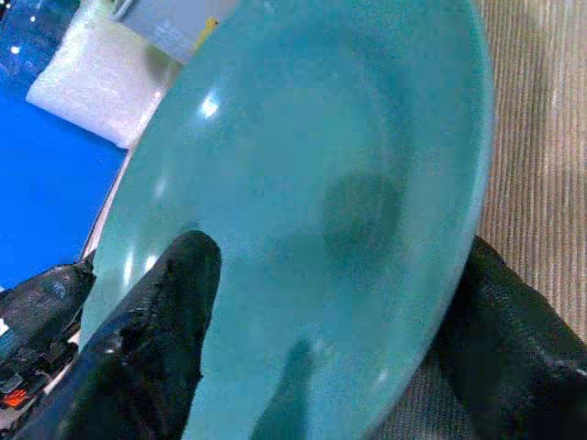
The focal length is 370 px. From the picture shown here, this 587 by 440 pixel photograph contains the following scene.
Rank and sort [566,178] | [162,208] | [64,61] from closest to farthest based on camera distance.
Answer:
[566,178]
[162,208]
[64,61]

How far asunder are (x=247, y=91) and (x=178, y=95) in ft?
0.170

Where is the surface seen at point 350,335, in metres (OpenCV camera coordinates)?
(0.015, 0.031, 0.097)

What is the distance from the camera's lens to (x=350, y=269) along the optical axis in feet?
0.365

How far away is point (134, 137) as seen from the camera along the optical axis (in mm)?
374

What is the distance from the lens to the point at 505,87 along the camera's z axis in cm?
11.1

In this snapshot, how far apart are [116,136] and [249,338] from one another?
31.6 cm

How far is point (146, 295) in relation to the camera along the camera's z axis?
2.76 inches

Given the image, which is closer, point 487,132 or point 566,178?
point 487,132

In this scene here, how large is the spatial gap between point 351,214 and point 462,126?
5.1 cm

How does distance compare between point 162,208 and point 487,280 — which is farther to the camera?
point 162,208

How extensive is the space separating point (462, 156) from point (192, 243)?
6.4 centimetres

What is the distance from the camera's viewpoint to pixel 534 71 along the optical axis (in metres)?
0.107

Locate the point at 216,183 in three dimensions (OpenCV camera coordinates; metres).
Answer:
(-0.041, -0.017, 0.197)

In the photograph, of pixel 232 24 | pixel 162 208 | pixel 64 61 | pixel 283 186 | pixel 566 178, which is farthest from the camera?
pixel 64 61

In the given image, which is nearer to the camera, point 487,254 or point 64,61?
point 487,254

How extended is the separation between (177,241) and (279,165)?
0.077 m

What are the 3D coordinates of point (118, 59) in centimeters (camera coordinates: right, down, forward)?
(-15.9, -14.2, 33.6)

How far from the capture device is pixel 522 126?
10.3 centimetres

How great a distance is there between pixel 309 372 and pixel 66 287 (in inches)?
5.61

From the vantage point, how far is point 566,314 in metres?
0.078

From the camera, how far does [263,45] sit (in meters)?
0.184

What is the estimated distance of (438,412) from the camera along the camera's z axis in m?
0.082
